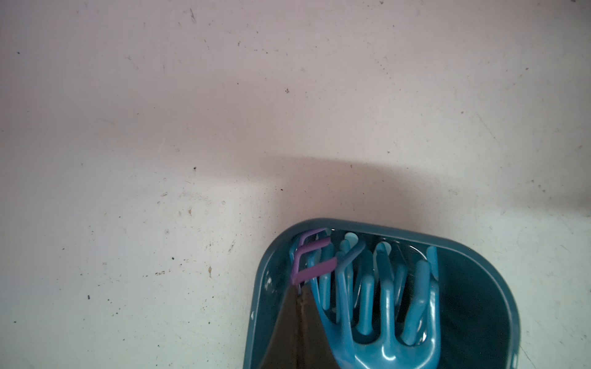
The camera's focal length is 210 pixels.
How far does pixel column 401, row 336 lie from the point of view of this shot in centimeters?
15.4

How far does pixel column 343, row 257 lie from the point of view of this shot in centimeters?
15.7

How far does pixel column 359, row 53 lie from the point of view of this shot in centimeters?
19.6

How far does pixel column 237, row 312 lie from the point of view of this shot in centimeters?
21.4

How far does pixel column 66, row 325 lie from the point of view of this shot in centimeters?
24.7

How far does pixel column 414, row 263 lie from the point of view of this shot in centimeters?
15.8

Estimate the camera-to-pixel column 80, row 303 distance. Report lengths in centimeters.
24.4

